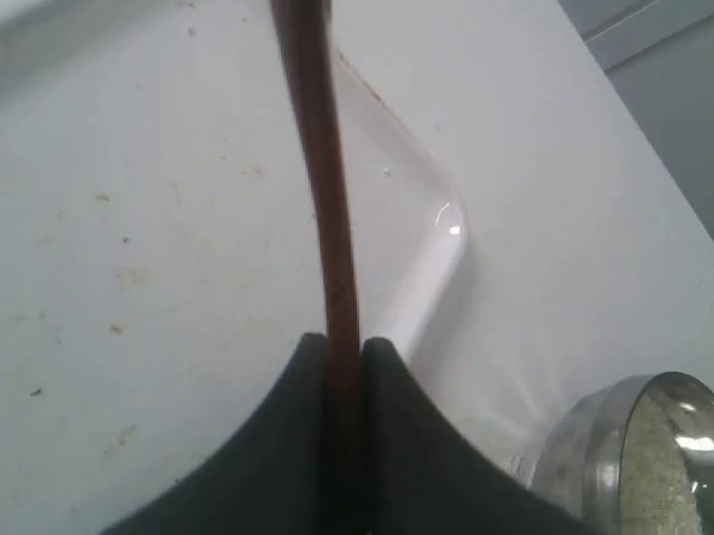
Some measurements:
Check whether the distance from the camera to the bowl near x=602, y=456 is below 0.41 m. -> Yes
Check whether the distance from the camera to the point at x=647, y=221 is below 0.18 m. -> No
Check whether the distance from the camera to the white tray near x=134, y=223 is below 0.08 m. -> No
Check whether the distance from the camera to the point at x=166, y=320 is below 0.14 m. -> No
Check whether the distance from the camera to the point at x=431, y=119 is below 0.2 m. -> No
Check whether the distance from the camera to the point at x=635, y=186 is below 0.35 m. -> No
